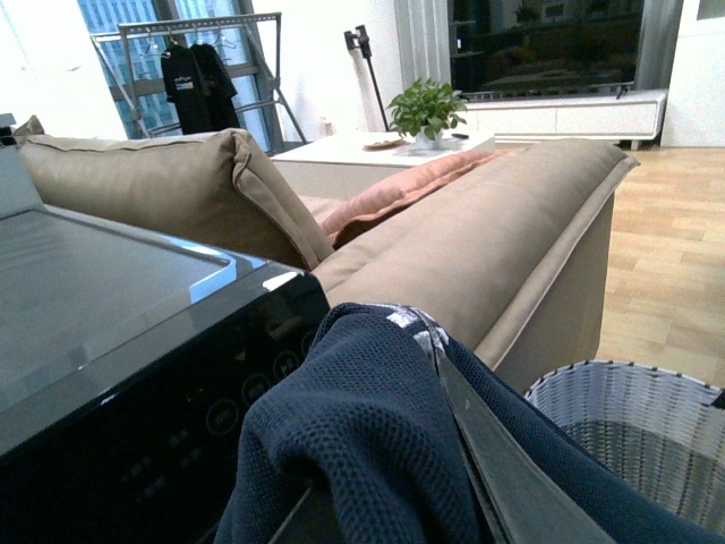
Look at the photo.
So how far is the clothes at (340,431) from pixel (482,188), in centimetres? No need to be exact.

76

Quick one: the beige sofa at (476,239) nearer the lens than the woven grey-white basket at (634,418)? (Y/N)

Y

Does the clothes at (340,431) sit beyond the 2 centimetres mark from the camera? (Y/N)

Y

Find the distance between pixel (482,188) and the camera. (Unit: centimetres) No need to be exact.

77

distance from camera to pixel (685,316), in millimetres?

1500

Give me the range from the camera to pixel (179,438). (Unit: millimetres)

244

